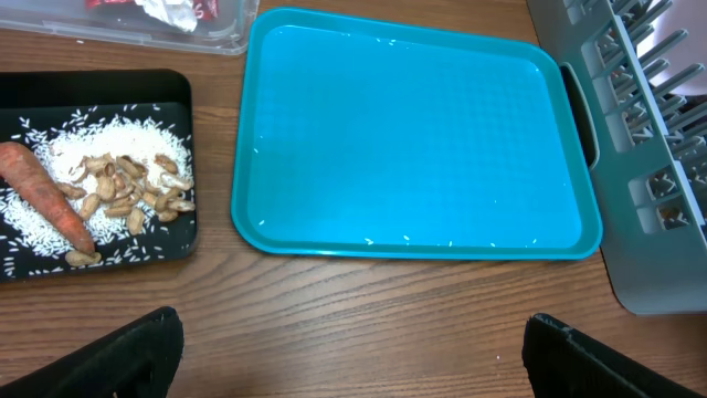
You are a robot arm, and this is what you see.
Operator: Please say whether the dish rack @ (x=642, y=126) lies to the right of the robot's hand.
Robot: yes
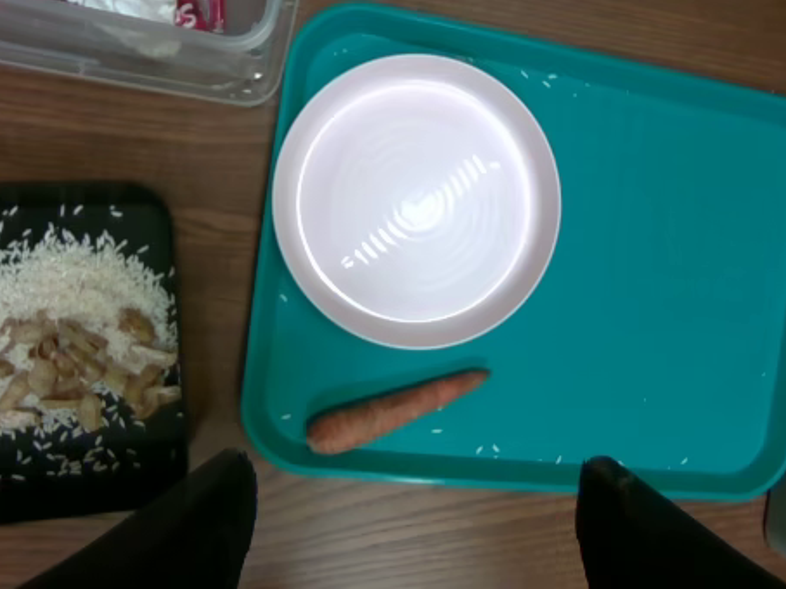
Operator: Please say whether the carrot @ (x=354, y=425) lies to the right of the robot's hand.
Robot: no
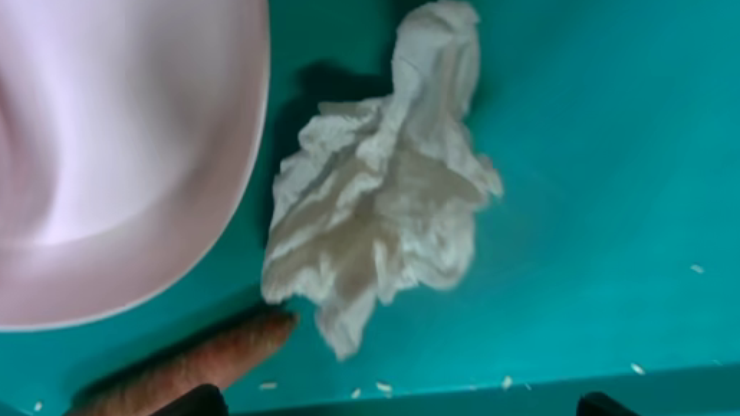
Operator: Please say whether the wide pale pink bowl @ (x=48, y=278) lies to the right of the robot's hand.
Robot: no
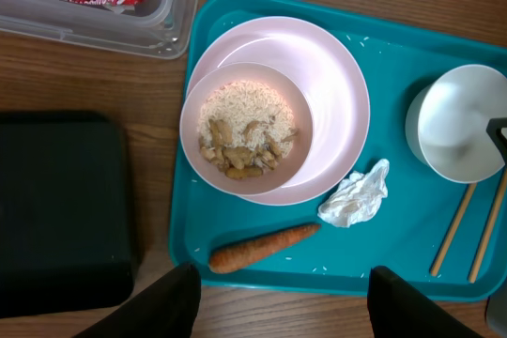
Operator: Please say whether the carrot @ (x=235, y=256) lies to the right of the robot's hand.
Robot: no
